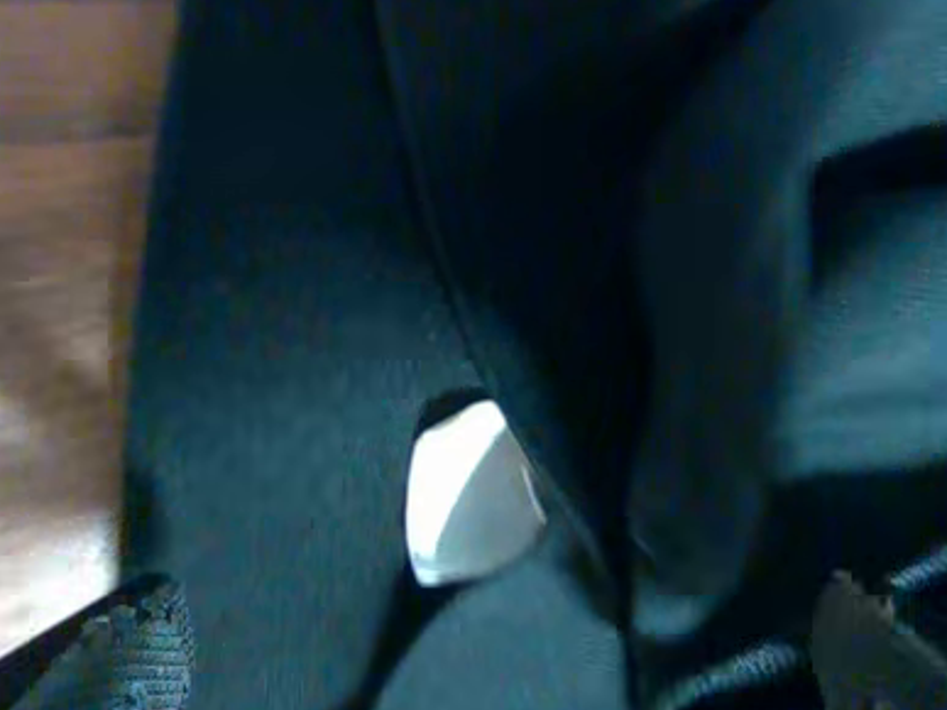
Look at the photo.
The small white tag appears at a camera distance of 12 cm.
